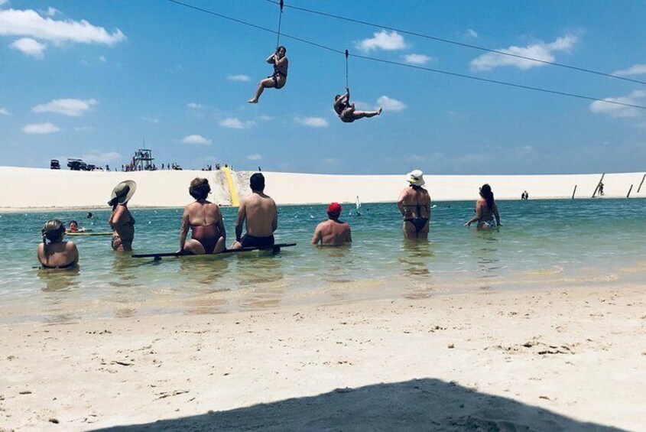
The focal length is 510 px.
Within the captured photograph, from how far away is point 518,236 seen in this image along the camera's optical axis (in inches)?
578

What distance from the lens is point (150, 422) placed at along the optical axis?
275cm

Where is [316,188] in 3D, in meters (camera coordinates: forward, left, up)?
(75.75, 0.90, 4.07)

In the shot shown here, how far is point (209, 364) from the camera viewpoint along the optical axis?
12.3ft

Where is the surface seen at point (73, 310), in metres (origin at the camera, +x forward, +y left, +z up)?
(6.19, 3.02, -1.14)

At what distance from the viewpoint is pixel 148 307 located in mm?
6270

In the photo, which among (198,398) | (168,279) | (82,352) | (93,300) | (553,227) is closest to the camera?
(198,398)

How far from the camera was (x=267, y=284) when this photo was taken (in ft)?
25.3

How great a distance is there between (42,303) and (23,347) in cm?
246

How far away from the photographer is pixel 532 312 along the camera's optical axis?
5215 millimetres

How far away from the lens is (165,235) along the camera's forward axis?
19578mm

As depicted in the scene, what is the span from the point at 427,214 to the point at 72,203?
55.3 m

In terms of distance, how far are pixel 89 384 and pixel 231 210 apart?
159ft

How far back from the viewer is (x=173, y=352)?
13.6ft

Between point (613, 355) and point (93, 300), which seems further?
point (93, 300)

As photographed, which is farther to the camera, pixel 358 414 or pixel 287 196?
pixel 287 196

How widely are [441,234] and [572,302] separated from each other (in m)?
10.4

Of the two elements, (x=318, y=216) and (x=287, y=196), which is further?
(x=287, y=196)

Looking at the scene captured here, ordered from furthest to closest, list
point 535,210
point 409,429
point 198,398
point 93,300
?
point 535,210
point 93,300
point 198,398
point 409,429

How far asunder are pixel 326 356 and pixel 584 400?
5.73 feet

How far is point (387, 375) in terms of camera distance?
3369 millimetres

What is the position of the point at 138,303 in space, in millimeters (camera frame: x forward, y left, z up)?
(6512, 2339, -1116)

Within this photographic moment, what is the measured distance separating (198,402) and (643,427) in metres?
2.34
